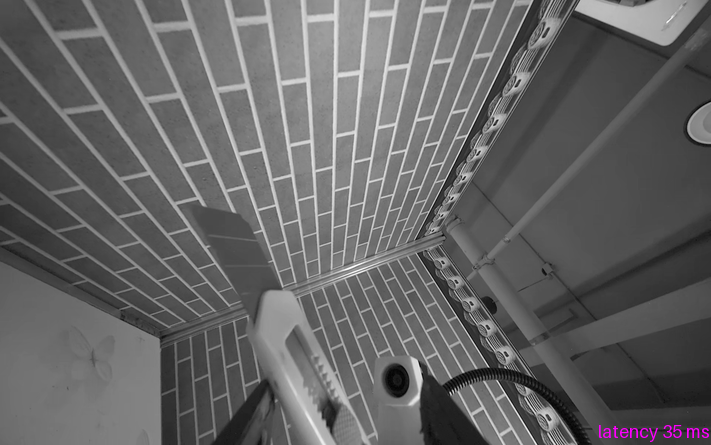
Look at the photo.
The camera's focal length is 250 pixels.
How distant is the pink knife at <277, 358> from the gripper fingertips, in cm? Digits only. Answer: 2.8
